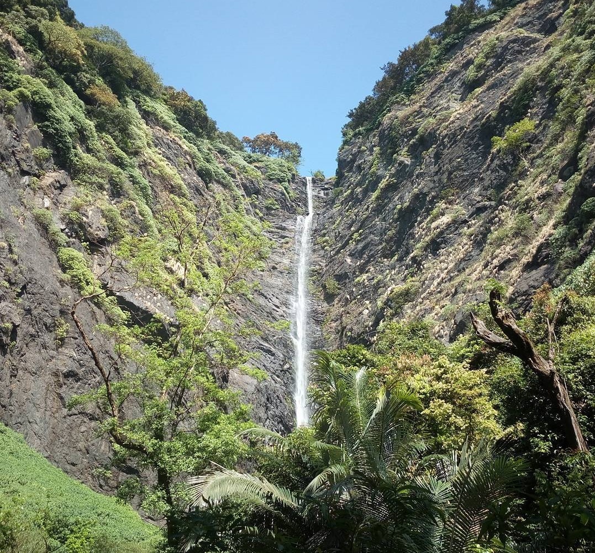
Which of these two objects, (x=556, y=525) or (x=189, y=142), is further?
(x=189, y=142)

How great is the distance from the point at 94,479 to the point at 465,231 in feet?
75.7

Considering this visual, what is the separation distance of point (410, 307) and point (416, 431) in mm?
15543

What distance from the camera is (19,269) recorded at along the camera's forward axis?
1581 centimetres

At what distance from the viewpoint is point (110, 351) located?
1794cm

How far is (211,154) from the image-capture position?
147ft

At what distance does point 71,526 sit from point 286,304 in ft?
93.8

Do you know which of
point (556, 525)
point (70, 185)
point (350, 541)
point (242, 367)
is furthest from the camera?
point (70, 185)

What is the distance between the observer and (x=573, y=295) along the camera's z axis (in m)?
14.0

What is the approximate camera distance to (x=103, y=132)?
1109 inches

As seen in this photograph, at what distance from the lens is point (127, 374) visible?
1266cm

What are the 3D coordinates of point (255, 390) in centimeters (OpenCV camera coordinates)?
(-230, 624, 2506)

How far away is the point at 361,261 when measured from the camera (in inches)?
1491

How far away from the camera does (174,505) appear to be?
32.6ft

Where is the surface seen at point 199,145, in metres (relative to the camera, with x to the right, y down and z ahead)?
(-9.48, -12.74, 44.28)

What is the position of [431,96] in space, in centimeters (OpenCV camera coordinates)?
(1275, -1712, 4356)

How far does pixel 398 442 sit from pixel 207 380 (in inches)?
237

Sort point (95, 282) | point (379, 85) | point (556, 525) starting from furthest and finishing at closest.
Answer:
point (379, 85) → point (95, 282) → point (556, 525)

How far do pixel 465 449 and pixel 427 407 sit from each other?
5058mm

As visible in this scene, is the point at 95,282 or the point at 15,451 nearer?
the point at 15,451

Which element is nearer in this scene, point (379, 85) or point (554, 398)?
point (554, 398)

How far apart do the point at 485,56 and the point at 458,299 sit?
25.1 meters

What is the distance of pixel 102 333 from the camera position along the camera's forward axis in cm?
1806
